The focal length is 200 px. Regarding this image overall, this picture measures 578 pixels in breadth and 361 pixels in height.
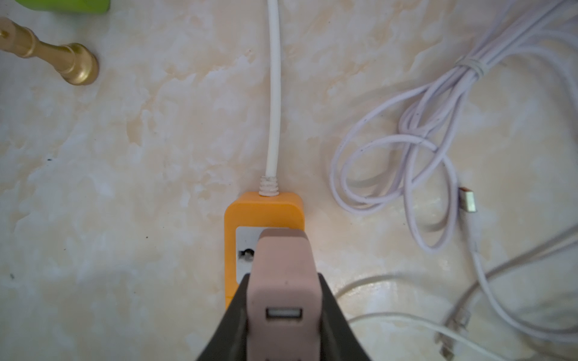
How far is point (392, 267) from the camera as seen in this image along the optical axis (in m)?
0.142

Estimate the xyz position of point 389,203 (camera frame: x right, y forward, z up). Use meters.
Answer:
(0.075, 0.140, -0.019)

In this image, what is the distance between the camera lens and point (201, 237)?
158 millimetres

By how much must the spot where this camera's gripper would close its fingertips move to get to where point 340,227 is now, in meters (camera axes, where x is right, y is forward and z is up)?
(0.041, 0.050, 0.014)

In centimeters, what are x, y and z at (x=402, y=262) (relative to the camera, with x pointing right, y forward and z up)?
(8.4, 14.1, -5.8)

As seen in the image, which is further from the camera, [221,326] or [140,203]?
[140,203]

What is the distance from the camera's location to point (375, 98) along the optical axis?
13.7 cm

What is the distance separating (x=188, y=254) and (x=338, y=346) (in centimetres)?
13.5

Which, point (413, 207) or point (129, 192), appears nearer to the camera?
point (413, 207)

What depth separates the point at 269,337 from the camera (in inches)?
2.76

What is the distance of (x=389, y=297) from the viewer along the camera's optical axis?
0.471ft

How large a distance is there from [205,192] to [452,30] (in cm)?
19.8

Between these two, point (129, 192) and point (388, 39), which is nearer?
point (388, 39)

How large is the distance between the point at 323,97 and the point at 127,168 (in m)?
0.161

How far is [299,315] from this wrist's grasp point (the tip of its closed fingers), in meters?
0.026

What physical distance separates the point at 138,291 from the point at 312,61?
21.7 cm

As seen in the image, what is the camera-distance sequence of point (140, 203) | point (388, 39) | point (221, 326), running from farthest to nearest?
point (140, 203) > point (388, 39) > point (221, 326)

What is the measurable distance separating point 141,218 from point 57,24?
0.161 m

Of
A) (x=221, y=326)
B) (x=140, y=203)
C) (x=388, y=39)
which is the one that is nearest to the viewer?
(x=221, y=326)

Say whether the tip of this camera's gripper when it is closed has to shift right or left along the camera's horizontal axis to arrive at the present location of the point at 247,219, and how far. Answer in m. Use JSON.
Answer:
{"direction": "left", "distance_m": 0.020}

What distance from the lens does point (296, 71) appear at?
0.142 meters

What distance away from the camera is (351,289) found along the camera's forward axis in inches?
5.77

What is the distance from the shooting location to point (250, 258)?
4.50 inches

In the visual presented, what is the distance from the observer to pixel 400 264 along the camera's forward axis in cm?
14.2

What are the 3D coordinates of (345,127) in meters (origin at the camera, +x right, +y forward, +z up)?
(0.044, 0.141, 0.030)

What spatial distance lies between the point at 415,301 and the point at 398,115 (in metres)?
0.122

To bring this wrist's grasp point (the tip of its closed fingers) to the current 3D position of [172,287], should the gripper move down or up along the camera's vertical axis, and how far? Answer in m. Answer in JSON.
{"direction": "down", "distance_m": 0.035}
